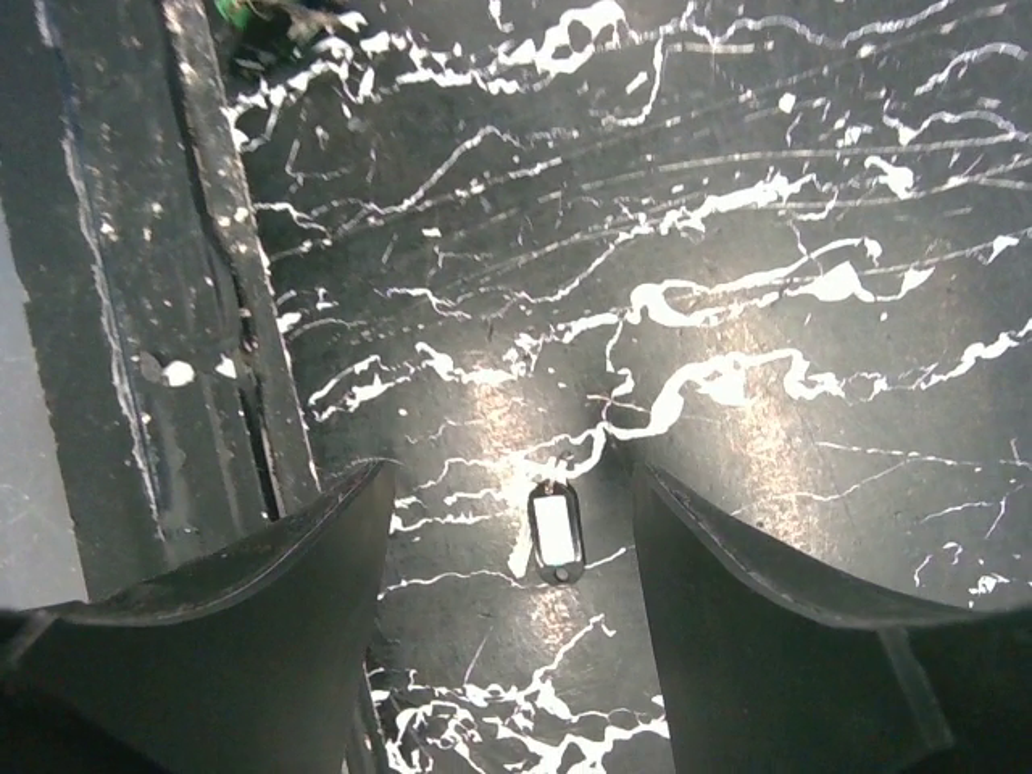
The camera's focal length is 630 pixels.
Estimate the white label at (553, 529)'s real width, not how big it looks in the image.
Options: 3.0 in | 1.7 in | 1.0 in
1.0 in
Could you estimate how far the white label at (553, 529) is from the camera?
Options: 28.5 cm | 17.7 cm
28.5 cm
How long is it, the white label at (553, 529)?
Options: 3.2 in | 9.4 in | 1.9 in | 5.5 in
1.9 in
